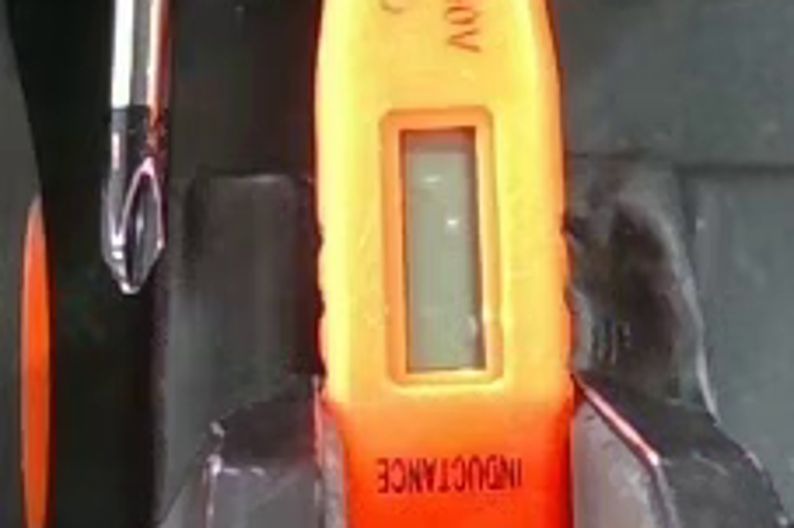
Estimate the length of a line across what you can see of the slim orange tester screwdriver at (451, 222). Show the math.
True size ≈ 1.7 cm
Edges: (321, 228), (565, 217)
Size in the image = sqrt((565 - 321)^2 + (228 - 217)^2) = 244 px
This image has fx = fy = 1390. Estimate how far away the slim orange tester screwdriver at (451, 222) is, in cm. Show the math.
Depth = focal length * true size / size in the image = 1390 * 1.7 / 244 = 9.7 cm
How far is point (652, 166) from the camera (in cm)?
10.6
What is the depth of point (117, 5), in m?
0.111
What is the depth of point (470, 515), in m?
0.090
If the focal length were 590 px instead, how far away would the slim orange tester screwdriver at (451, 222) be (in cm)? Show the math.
Depth = focal length * true size / size in the image = 590 * 1.7 / 244 = 4.1 cm
